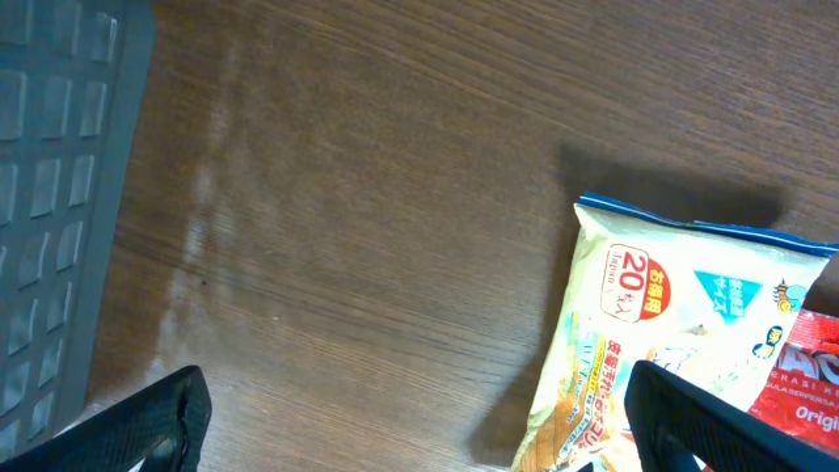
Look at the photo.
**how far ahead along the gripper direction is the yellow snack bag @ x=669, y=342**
99 mm forward.

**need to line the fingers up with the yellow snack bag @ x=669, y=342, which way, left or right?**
Right, no doubt.

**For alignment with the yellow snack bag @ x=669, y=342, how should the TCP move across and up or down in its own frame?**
The gripper should go 127 mm right and 71 mm down.

